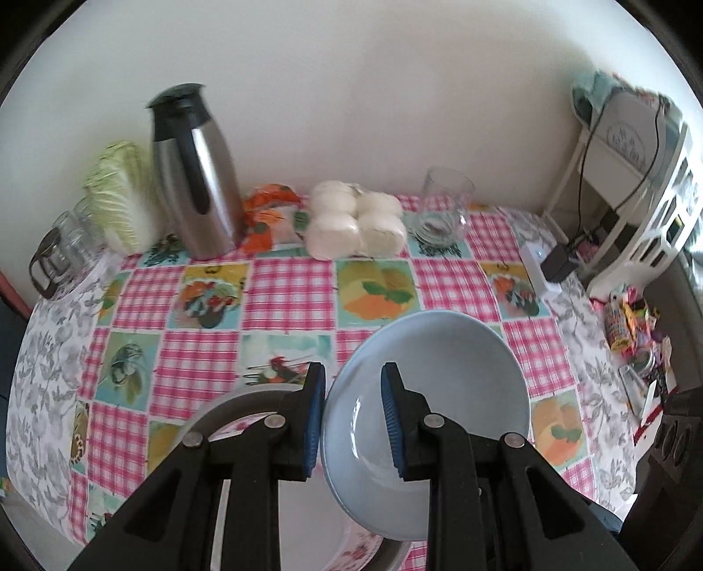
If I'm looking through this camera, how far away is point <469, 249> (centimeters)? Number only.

44.7

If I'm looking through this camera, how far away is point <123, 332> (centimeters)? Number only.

30.8

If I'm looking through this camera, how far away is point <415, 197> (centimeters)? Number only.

53.1

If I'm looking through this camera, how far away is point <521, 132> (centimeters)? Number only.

41.3

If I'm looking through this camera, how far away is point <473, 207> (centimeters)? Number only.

51.5

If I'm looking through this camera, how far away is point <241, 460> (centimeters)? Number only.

6.0

